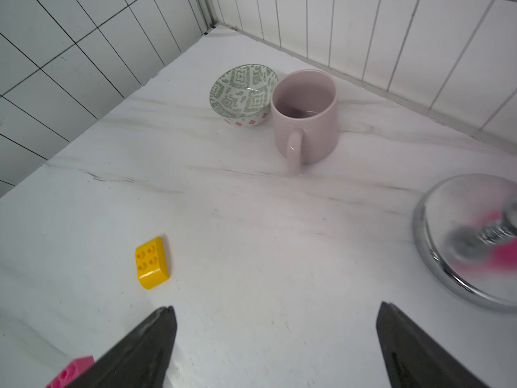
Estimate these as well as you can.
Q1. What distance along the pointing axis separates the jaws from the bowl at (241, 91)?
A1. ~373 millimetres

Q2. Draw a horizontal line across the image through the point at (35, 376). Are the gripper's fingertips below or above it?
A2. Above

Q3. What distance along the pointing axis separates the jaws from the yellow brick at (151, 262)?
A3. ~165 millimetres

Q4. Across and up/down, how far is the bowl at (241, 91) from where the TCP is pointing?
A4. Left 64 millimetres, up 67 millimetres

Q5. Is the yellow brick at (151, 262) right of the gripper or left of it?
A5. Left

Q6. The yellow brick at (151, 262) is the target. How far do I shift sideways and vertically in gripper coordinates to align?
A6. Left 171 millimetres, down 124 millimetres

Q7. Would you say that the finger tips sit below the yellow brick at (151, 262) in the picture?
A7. Yes

